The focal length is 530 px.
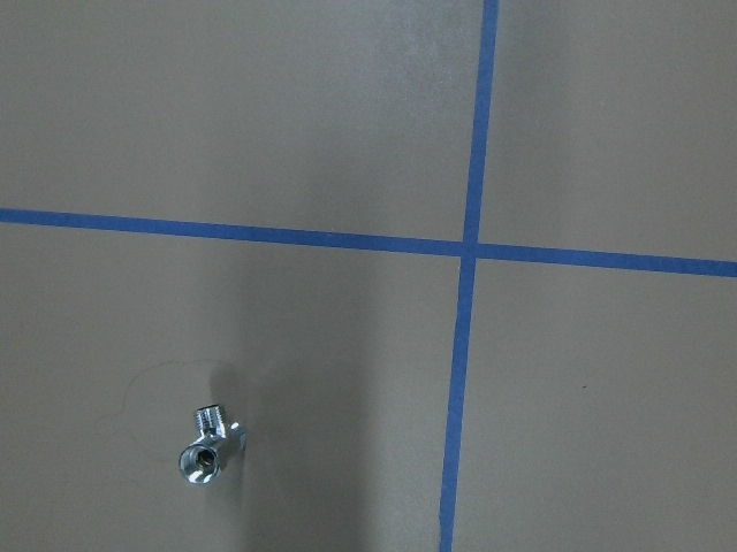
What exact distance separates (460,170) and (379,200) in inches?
2.26

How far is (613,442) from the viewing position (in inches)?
13.65

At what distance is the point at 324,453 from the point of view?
362mm

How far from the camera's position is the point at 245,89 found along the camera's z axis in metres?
0.369

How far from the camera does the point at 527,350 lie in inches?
13.84

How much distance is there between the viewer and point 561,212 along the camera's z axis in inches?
13.80

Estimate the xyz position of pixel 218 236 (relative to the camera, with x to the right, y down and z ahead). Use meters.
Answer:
(-0.105, -0.027, 0.370)

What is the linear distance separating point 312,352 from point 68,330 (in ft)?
0.580

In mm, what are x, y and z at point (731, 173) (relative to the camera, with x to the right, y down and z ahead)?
(234, -66, 342)

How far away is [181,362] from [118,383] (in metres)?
0.049

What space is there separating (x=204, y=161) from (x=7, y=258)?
0.529 ft

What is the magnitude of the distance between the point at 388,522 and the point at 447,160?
0.248 meters

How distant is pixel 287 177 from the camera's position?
1.201ft

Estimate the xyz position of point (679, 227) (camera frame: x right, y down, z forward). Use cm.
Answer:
(20.2, -3.1, 34.4)

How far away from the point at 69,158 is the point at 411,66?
25.1cm

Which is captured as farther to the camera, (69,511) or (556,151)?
(69,511)

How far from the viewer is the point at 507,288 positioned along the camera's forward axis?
353mm

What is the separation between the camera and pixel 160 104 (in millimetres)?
374

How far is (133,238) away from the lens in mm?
375

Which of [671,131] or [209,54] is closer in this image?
[671,131]

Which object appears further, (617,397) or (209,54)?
(209,54)
